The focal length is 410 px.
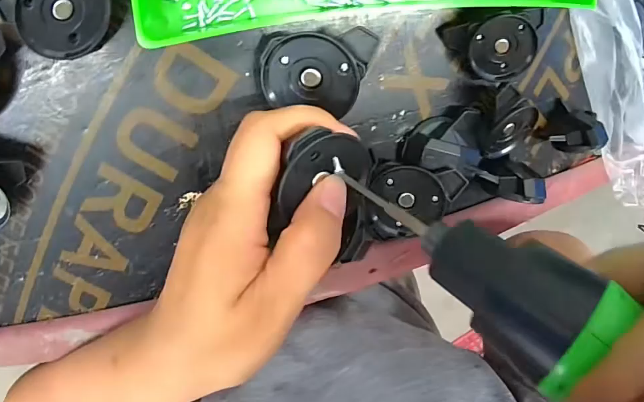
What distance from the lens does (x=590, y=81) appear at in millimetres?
247

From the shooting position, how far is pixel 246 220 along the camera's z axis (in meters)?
0.145

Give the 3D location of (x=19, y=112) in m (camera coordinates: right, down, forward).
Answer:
(-0.144, -0.038, 0.151)

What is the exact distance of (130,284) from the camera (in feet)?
0.682

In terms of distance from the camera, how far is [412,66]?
8.16 inches

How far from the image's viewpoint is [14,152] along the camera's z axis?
157 mm

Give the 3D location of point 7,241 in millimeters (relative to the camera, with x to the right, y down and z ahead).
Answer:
(-171, 27, 174)

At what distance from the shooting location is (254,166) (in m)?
0.146

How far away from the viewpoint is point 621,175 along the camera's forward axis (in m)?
0.286

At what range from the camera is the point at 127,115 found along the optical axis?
0.173 metres

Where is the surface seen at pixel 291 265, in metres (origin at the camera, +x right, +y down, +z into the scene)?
(-0.011, 0.023, 0.146)

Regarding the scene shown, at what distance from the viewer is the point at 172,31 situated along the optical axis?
5.92 inches

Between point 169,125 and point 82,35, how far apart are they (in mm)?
61
